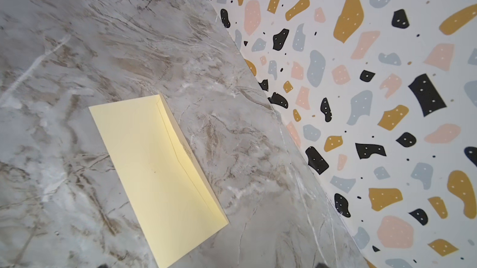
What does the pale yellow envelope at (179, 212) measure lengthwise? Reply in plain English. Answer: It comes to about 22 centimetres.
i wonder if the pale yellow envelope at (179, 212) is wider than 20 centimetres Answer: No.
